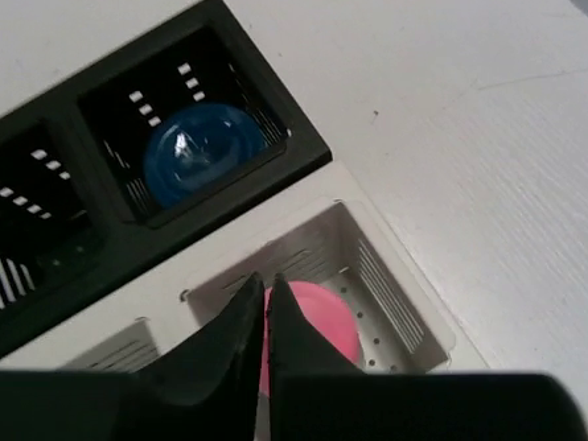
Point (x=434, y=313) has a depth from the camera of 19 cm.
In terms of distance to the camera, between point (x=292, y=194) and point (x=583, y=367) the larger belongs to point (x=583, y=367).
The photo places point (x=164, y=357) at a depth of 9 cm.
